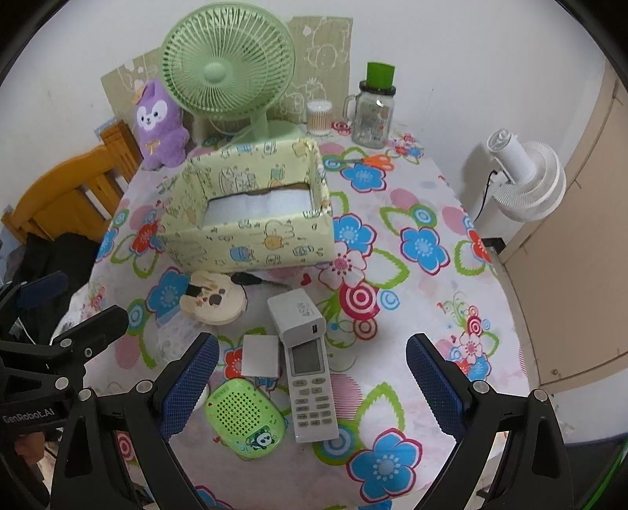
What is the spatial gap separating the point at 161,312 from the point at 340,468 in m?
0.297

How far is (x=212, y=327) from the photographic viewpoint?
27.3 centimetres

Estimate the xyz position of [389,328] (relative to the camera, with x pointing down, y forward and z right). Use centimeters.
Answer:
(7.1, 26.9, 9.1)

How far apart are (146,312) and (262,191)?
26.0cm

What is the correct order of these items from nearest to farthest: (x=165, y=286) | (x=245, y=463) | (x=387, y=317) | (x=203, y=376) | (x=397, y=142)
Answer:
1. (x=203, y=376)
2. (x=245, y=463)
3. (x=387, y=317)
4. (x=165, y=286)
5. (x=397, y=142)

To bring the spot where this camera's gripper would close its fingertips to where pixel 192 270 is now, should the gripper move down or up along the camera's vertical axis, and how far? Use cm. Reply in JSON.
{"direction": "up", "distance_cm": 3.4}

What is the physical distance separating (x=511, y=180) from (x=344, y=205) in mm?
564

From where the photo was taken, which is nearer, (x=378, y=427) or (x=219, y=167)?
(x=378, y=427)

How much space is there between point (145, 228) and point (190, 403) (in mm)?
406

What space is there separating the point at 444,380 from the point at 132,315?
375 mm

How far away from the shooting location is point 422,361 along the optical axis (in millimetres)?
93

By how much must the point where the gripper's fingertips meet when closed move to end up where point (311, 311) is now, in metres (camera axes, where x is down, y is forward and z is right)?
(0.007, 0.111, -0.002)

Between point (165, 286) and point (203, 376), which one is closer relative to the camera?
point (203, 376)

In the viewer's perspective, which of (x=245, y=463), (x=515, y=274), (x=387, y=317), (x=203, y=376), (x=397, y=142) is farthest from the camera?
(x=515, y=274)

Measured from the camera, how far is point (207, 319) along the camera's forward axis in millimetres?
244

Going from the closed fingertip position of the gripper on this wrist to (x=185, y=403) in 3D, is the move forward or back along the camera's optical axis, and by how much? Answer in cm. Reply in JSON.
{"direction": "back", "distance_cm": 5.7}

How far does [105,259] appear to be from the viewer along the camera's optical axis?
33.1cm

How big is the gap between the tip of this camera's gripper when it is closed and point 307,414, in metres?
0.133

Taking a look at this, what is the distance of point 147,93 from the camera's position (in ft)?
1.076

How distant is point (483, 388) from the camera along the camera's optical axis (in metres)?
0.062

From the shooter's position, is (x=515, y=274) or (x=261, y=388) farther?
(x=515, y=274)

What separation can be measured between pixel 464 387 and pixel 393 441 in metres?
0.202

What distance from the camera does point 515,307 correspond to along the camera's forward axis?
39.28 inches

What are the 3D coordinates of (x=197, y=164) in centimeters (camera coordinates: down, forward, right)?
(-15.3, 30.5, -17.0)

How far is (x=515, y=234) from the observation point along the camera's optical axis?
103.8 centimetres

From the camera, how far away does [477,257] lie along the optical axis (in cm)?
31.5

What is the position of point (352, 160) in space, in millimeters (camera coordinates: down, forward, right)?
(-207, 428, 77)
